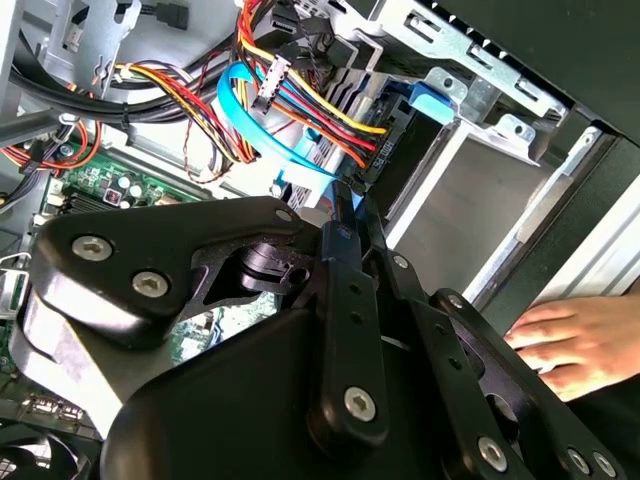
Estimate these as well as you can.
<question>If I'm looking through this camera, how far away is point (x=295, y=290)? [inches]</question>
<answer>4.6 inches</answer>
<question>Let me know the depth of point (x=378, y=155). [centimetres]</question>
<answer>15.0 centimetres</answer>
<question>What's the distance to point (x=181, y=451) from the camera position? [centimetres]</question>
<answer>5.3 centimetres</answer>
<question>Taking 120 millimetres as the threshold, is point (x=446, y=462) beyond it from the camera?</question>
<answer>nope</answer>
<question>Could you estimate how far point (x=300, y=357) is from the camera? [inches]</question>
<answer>3.1 inches</answer>
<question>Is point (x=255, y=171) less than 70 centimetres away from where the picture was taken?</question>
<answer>yep</answer>
